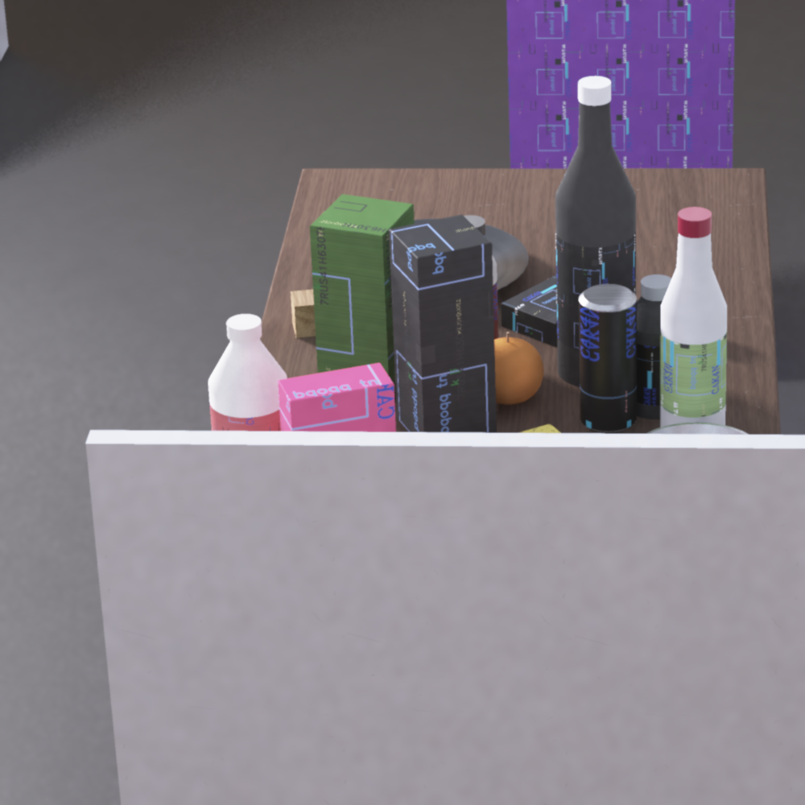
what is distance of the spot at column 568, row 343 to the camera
2.94 metres

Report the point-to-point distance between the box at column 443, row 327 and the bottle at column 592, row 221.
0.18 metres

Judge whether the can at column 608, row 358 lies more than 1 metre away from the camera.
yes

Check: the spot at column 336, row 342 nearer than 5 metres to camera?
yes

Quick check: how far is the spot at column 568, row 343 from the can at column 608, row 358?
0.12 metres

